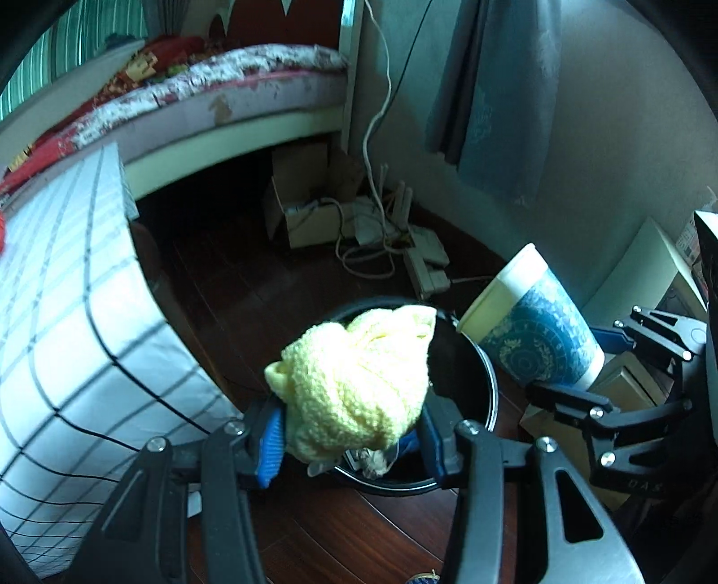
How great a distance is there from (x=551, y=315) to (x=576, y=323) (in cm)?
2.0

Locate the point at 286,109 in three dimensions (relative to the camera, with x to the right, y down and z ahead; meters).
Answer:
(-0.177, -0.549, 0.608)

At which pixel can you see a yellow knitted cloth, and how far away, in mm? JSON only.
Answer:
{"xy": [359, 381], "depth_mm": 85}

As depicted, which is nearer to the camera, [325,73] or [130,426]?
[130,426]

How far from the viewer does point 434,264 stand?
0.733 meters

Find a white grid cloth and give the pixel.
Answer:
(58, 323)

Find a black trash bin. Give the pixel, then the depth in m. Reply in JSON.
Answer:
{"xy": [483, 381], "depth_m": 0.296}

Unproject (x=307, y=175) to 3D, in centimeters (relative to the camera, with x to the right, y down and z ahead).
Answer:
(-14.5, -44.6, 85.2)

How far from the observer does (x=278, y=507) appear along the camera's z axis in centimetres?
36.7

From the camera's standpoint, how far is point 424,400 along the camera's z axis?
0.294 ft

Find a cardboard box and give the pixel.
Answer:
[305, 202]

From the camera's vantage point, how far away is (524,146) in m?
0.359

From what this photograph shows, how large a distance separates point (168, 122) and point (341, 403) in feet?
2.218

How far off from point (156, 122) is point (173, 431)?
622mm

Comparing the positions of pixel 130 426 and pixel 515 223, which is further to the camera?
pixel 515 223

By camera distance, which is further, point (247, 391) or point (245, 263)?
point (245, 263)

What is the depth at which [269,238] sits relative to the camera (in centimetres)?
75.5

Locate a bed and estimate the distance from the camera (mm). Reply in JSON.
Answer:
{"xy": [224, 99], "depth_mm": 465}

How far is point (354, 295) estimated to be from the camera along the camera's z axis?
26.45 inches

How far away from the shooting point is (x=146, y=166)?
44.0cm

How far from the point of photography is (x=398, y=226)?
78.2cm

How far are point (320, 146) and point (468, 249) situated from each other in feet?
1.912
